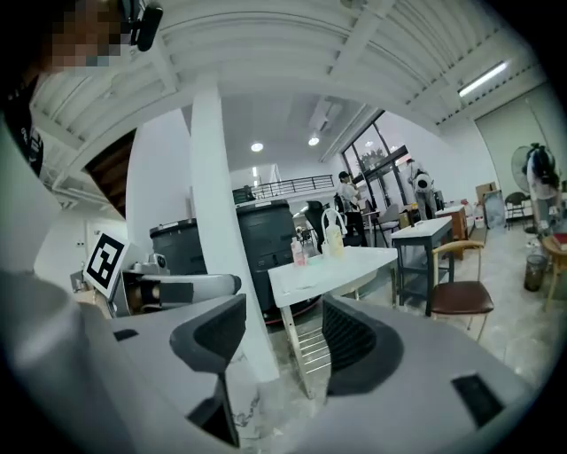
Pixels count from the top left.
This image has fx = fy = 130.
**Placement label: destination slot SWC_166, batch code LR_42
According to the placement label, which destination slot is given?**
The destination slot is SWC_166.

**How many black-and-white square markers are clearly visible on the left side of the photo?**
Just one

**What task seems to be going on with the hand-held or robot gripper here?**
Possibly approaching the bottles to pick one up

**is the table at (342,264) behind the point at (193,290) depth-wise
Reply YES or NO.**
YES

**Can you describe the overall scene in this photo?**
A fisheye view shows a bright indoor workspace with a white beamed ceiling, a pale column and several pieces of furniture. Dark gripper jaws fill the foreground, with a white table holding bottles just beyond them. A few people are in the background, near the tall windows and at the right side.

